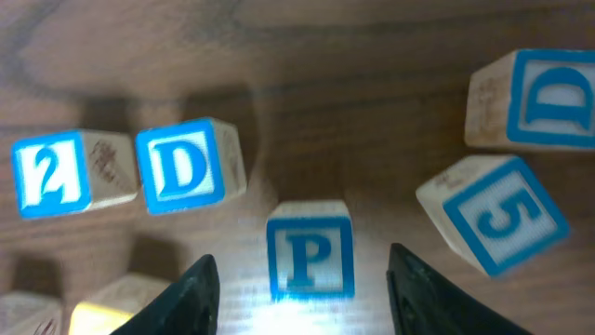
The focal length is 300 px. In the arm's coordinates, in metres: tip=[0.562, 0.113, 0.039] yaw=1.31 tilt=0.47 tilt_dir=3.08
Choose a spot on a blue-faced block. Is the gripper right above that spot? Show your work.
Blue-faced block: pixel (309, 224)
Where the gripper would land: (296, 267)
Gap right in the image ≈ 0.004 m
Gap up in the image ≈ 0.015 m
Image right, in the arm's axes = (cos(yaw), sin(yaw)) = (cos(1.31), sin(1.31)) = (0.258, 0.966)
Image up, in the arm's axes = (-sin(yaw), cos(yaw)) = (-0.966, 0.258)
Move = gap right × image right + gap up × image up = 0.004 × (0.258, 0.966) + 0.015 × (-0.966, 0.258) = (-0.013, 0.008) m
New position = tip + move = (0.562, 0.113) + (-0.013, 0.008) = (0.549, 0.121) m
Length of the move = √((-0.013)² + 0.008²) = 0.015 m
Lined up (within 0.02 m)? 0.015 < 0.02, so yes
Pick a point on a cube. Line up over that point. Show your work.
Cube: pixel (488, 205)
Where the gripper would land: (296, 267)
Gap right in the image ≈ 0.063 m
Gap up in the image ≈ 0.022 m
Image right, in the arm's axes = (cos(yaw), sin(yaw)) = (cos(1.31), sin(1.31)) = (0.258, 0.966)
Image up, in the arm's axes = (-sin(yaw), cos(yaw)) = (-0.966, 0.258)
Move = gap right × image right + gap up × image up = 0.063 × (0.258, 0.966) + 0.022 × (-0.966, 0.258) = (-0.005, 0.067) m
New position = tip + move = (0.562, 0.113) + (-0.005, 0.067) = (0.557, 0.180) m
Length of the move = √((-0.005)² + 0.067²) = 0.067 m
Lined up before moving (within 0.02 m)? 0.067 ≥ 0.02, so no
